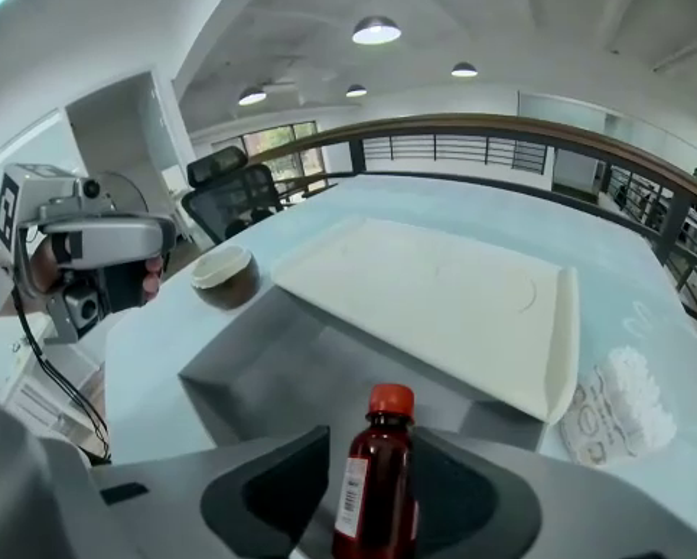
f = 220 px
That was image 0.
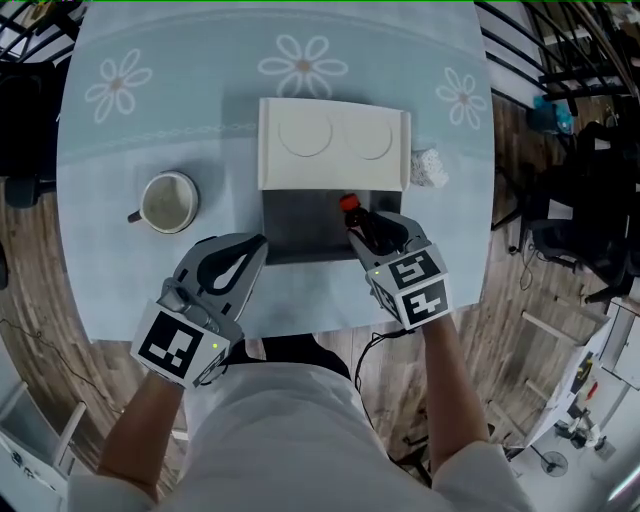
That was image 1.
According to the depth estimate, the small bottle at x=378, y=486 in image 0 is 8.3cm from the camera.
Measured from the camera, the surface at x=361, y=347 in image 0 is 20.0cm away.
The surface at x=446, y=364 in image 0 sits 10.6cm from the camera.
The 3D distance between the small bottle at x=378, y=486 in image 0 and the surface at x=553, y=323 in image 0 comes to 15.0cm.
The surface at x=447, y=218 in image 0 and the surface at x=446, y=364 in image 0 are 40.3cm apart.
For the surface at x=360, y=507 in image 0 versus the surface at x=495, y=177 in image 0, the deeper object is the surface at x=495, y=177 in image 0.
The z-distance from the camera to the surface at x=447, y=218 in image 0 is 43.3cm.
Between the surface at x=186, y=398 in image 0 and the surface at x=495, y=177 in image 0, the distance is 628.7cm.
